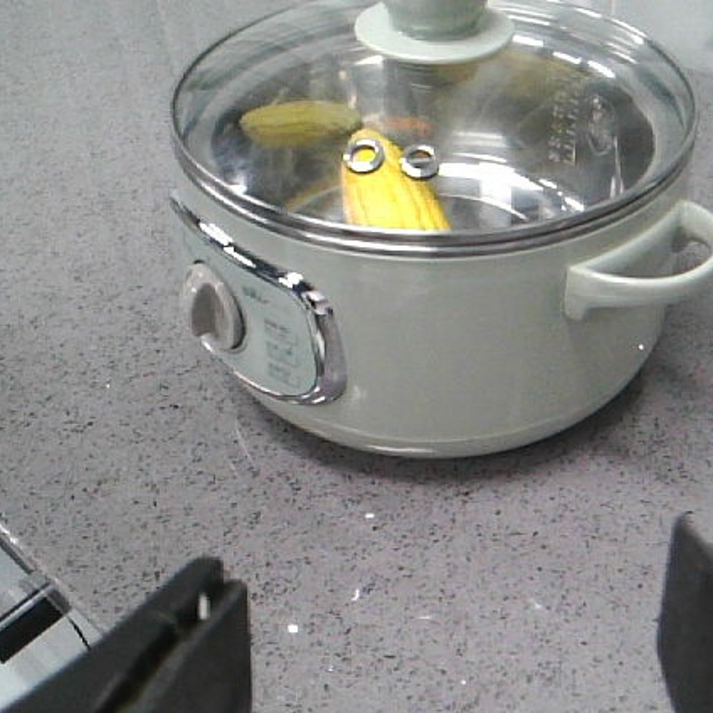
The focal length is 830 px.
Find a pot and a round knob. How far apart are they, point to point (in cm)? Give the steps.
Pot: pixel (466, 335), depth: about 32.7 cm
Round knob: pixel (212, 315), depth: about 35.7 cm
Difference across the image: about 10.9 cm
Depth difference = 35.7 - 32.7 = 3.0 cm
Distance = sqrt(difference across the image^2 + depth difference^2) = sqrt(10.9^2 + 3.0^2) = 11.3 cm
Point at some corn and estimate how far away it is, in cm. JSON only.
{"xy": [264, 126], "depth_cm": 41.4}
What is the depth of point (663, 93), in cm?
38.3
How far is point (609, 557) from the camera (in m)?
0.368
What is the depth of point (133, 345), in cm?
46.9
